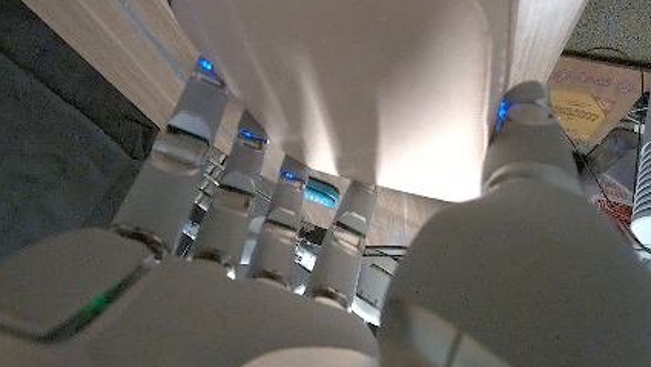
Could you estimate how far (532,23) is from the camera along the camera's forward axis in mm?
226

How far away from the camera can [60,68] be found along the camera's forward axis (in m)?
0.691

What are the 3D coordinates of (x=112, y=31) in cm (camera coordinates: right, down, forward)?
(-30.5, -20.0, 50.2)

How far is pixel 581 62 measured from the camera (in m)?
1.115

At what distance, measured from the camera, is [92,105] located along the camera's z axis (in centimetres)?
76.3

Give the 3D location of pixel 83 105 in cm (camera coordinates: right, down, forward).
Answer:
(-52.1, -15.5, 74.9)

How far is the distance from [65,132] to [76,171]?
0.290ft

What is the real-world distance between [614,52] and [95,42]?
137.7cm

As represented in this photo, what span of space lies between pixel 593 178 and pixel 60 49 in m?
1.678

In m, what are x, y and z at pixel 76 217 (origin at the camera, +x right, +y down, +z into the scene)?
(-0.594, 0.076, 0.819)

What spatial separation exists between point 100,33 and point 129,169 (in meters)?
0.436

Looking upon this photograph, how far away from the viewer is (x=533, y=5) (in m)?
0.215

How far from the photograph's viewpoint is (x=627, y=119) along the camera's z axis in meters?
1.216

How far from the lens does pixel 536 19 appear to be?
222mm

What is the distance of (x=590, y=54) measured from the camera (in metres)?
1.100

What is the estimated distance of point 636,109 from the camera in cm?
115.3

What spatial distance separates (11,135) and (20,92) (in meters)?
0.080
